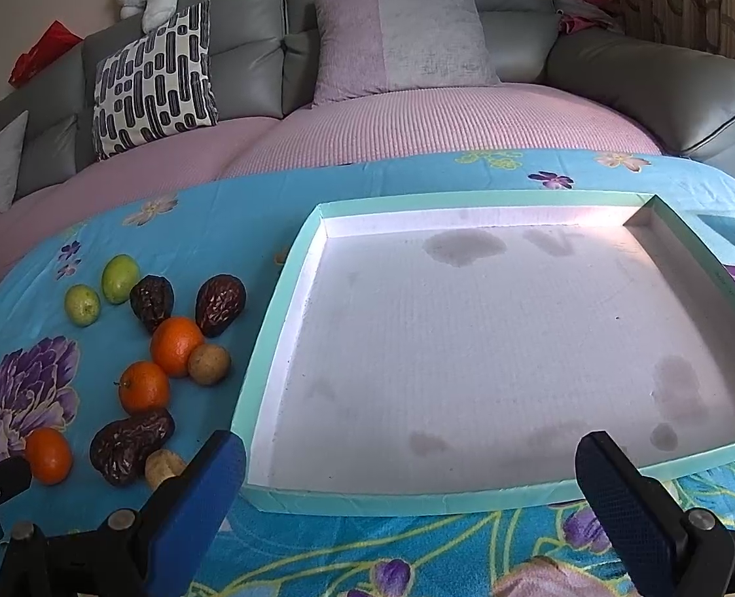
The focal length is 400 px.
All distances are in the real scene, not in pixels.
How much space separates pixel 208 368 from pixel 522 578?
0.629ft

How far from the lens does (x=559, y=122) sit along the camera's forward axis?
522 millimetres

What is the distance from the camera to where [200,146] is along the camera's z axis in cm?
73.7

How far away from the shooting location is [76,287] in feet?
0.995

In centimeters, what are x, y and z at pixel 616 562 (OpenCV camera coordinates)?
(9.5, 10.4, 10.9)

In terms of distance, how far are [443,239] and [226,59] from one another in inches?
39.34

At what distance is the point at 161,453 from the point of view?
0.172 metres

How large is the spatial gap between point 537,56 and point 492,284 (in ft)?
3.074

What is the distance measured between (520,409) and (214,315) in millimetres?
194

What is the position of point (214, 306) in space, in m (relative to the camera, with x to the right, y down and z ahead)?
(-0.102, 0.004, 0.253)

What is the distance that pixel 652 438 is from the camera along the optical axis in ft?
0.487

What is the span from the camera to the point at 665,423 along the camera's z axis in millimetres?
152

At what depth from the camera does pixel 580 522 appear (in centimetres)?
12.9

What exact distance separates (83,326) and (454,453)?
33.4cm

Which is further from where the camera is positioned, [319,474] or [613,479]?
[319,474]

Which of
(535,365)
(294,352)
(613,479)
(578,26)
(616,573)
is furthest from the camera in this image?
(578,26)

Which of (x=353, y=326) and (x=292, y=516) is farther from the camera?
(x=353, y=326)

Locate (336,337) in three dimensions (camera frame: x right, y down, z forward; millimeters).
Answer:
(-19, 23, 239)

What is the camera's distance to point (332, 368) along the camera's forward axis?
220 millimetres

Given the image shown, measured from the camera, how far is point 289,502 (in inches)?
5.62

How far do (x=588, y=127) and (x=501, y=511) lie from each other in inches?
22.78

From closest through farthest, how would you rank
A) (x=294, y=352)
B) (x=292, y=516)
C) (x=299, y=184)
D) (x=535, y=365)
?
(x=292, y=516) < (x=535, y=365) < (x=294, y=352) < (x=299, y=184)

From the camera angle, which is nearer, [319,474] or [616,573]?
[616,573]
